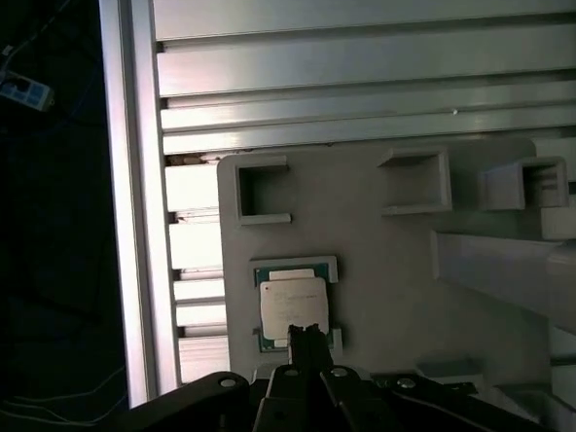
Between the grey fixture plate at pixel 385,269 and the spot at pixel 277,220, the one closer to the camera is the spot at pixel 277,220.
